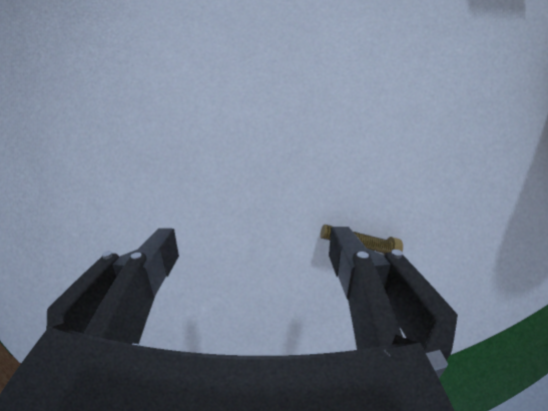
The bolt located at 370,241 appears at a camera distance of 167 millimeters.
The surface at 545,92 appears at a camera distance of 127 millimeters.
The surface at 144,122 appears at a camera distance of 150 millimeters.
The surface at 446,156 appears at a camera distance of 155 millimeters.
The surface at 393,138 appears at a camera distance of 152 millimeters.
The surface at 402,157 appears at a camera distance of 157 millimeters.
